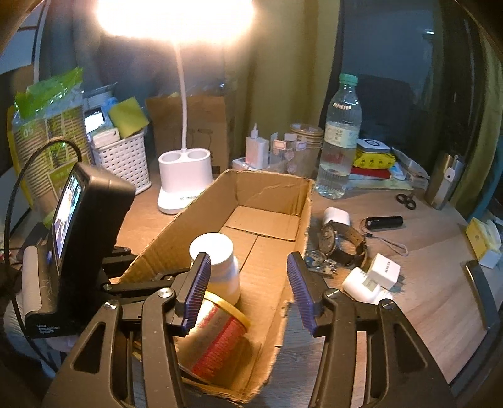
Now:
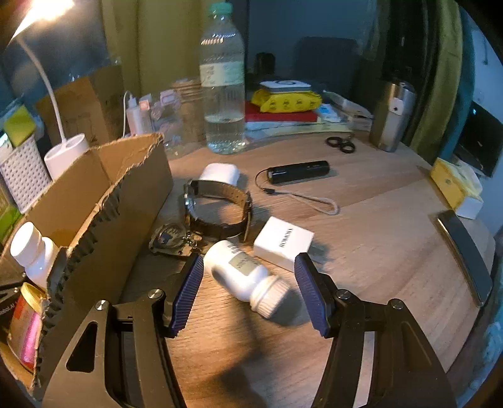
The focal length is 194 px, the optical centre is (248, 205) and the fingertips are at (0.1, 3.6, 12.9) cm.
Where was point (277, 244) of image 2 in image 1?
[384, 271]
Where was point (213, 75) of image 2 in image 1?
[340, 137]
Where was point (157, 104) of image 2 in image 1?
[292, 148]
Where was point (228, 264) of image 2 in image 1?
[361, 284]
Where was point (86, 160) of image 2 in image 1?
[225, 179]
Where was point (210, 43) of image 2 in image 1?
[340, 109]
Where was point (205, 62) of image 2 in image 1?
[334, 124]
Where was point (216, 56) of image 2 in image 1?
[344, 123]
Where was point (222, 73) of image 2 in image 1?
[347, 138]
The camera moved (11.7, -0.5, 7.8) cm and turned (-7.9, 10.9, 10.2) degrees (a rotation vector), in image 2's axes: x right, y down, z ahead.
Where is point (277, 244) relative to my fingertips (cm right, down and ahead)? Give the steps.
Same point in image 1: (384, 271)
Lens distortion: too large to triangulate
Depth ≈ 14.8 cm
Right of the camera ≈ 2.3 cm
Down from the camera ≈ 3.1 cm
Offset = (right, down, depth) - fingertips = (2.3, 3.1, 14.8) - (0.1, 3.6, 12.9) = (2.2, -0.5, 1.9) cm
Between the fingers? no
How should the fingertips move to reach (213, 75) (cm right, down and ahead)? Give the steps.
Same point in image 1: (340, 137)
Lens distortion: too large to triangulate
Depth ≈ 20.3 cm
Right of the camera ≈ -4.4 cm
Down from the camera ≈ -16.5 cm
Offset = (right, down, depth) - fingertips = (-4.4, -16.5, 20.3) - (0.1, 3.6, 12.9) = (-4.5, -20.1, 7.4) cm
Between the fingers? no
